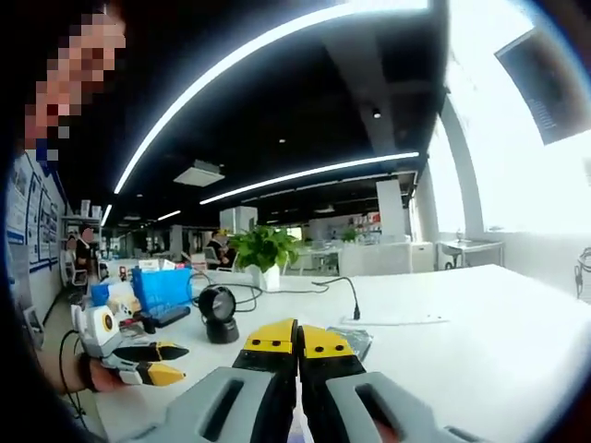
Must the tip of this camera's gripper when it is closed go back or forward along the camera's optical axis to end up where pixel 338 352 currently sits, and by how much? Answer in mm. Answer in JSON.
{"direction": "back", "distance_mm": 55}

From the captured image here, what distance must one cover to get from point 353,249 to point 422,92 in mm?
2509

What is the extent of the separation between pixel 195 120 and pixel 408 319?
3.249 metres

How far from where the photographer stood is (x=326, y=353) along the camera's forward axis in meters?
0.072

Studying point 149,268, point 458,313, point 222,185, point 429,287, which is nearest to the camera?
point 458,313

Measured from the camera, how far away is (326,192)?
5370mm

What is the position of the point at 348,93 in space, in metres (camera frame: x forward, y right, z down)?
(2.113, 0.541, -1.778)

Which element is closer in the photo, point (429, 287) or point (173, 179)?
point (429, 287)

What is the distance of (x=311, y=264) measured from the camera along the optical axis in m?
4.342

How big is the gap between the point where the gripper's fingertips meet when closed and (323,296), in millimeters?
640

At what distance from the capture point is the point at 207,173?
11.930 feet

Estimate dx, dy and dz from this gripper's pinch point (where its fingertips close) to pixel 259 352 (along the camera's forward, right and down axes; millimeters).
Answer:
(-56, -33, -1)

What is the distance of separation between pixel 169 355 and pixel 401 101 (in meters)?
3.221

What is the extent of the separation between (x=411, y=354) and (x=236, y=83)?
2.705 meters

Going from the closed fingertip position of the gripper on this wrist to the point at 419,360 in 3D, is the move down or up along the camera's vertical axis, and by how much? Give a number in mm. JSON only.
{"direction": "down", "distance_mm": 180}

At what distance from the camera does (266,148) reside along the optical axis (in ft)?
10.974

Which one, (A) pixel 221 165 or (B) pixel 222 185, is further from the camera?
(B) pixel 222 185

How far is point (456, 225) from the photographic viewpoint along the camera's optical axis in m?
2.316

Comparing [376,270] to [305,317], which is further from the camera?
[376,270]

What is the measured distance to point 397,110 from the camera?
2.356 metres

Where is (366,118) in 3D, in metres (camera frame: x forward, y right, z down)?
(2.630, 0.913, -1.711)

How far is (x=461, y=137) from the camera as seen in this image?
1668 mm

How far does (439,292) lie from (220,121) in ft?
10.391

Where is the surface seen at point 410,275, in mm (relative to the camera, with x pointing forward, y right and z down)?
(883, 524, 243)

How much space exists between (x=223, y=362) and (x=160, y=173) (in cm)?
476.1

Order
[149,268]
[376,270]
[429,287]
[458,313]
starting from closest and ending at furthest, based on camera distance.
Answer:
1. [458,313]
2. [149,268]
3. [429,287]
4. [376,270]

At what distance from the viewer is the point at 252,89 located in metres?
1.924
